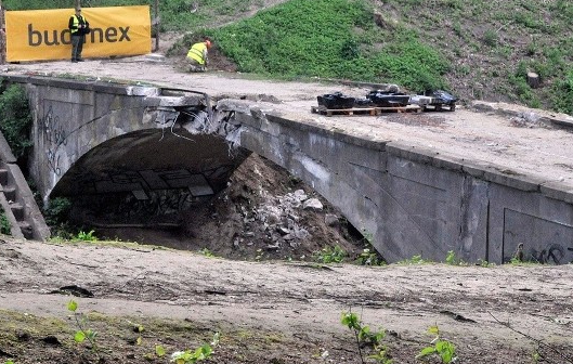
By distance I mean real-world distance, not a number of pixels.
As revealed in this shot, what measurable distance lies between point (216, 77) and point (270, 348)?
20.6 metres

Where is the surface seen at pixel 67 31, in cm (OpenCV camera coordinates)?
(-605, -416, 2902)

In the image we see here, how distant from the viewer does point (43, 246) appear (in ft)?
31.4

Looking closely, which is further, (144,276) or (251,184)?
(251,184)

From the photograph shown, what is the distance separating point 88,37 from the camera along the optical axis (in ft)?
96.2

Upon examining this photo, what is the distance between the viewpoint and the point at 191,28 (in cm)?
3232

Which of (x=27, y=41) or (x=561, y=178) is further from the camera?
(x=27, y=41)

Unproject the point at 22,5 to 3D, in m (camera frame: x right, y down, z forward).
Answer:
(-9.06, -6.05, 36.06)

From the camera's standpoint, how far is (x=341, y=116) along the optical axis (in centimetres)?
1956

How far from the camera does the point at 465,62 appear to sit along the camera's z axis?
32.9m

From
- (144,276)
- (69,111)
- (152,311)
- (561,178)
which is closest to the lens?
(152,311)

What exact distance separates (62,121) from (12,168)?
5.24 feet

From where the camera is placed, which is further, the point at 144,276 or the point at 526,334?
the point at 144,276

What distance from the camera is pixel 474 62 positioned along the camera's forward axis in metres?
33.0

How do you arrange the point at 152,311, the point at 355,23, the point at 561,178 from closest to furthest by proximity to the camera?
the point at 152,311 < the point at 561,178 < the point at 355,23

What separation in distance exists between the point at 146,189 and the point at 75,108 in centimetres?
468

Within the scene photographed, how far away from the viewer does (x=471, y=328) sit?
6.81 m

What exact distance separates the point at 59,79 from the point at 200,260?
1591 cm

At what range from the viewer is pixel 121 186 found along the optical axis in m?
28.5

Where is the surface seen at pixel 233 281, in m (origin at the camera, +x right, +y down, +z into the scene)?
(-0.43, 0.82, 8.59)

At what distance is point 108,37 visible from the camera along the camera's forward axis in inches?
1170

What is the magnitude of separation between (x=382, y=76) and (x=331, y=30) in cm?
270

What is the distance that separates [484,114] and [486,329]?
579 inches
